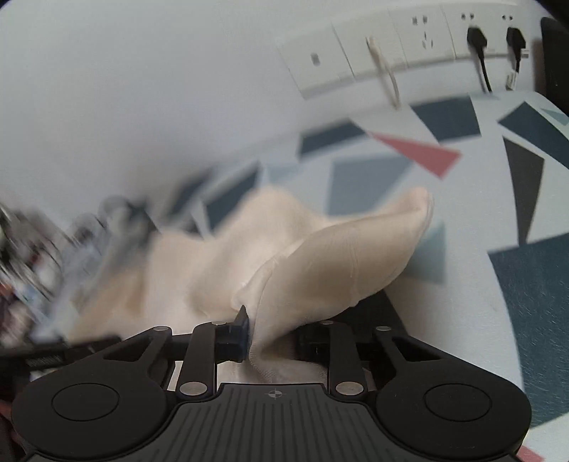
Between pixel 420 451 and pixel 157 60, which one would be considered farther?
pixel 157 60

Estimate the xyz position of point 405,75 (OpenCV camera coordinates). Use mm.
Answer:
(198, -260, 302)

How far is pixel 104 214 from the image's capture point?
0.654 meters

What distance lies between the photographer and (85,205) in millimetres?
639

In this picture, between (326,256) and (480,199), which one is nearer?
(326,256)

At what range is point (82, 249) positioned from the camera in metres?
0.651

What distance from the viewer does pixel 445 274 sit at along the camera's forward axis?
174 mm

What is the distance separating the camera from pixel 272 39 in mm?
300

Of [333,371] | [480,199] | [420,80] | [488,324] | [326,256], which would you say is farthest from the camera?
[420,80]

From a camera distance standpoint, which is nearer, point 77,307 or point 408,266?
point 408,266

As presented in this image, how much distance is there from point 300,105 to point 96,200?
59.2cm

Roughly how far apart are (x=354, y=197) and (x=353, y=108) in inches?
7.76

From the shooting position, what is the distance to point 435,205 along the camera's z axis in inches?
8.47

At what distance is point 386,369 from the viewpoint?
0.069 metres

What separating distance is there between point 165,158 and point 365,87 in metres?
0.396

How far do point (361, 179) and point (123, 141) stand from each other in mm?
475

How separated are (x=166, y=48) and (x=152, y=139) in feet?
0.624

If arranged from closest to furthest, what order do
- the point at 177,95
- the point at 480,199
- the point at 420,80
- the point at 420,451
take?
the point at 420,451 < the point at 480,199 < the point at 420,80 < the point at 177,95

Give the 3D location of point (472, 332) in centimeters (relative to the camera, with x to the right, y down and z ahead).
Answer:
(13.5, 5.7, 13.8)

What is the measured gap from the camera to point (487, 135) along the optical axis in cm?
22.6

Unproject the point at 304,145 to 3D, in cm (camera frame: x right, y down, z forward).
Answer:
(4.8, -15.7, 38.6)

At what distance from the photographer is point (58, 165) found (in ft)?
1.705

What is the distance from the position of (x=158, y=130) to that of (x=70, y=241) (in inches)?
22.77
